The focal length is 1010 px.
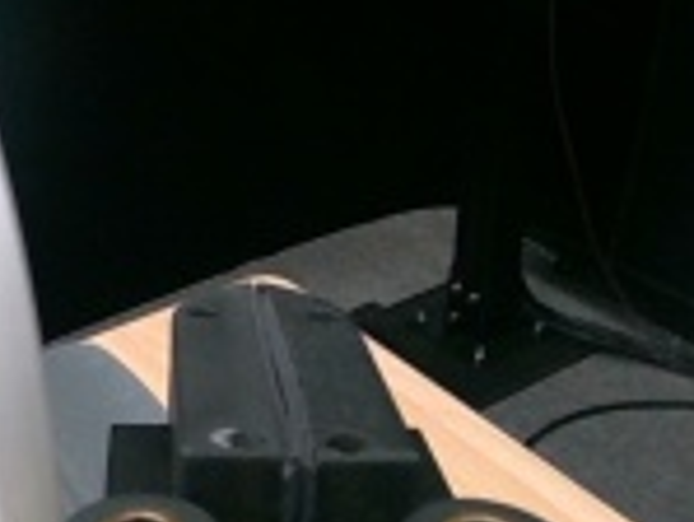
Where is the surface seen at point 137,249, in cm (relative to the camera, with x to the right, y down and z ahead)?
(-29.9, -1.7, 141.2)

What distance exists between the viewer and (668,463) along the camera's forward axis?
1.495m

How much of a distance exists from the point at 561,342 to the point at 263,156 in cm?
58.3

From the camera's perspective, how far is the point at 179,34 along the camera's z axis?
1.311 metres

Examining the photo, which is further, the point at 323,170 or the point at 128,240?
the point at 323,170

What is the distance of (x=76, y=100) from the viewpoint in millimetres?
1253

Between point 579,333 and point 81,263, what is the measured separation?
32.07 inches

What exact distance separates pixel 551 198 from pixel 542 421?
0.372m

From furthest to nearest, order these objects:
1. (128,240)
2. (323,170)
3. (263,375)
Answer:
(323,170)
(128,240)
(263,375)

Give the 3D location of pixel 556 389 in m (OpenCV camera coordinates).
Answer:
(0.308, 0.196, 1.621)

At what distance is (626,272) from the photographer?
1.717 metres

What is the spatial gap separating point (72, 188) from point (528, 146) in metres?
0.713

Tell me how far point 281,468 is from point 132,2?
1.248 m

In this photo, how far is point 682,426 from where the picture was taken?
1566 mm

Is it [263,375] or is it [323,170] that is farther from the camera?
[323,170]

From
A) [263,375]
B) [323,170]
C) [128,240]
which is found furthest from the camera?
[323,170]

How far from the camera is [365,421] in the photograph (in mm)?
87

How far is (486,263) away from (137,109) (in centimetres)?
64.2

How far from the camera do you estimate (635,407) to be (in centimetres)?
159.5

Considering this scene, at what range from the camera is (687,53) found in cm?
151.1

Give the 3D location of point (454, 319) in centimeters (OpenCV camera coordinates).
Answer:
(16.5, 9.6, 170.9)

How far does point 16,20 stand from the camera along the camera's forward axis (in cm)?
116.0
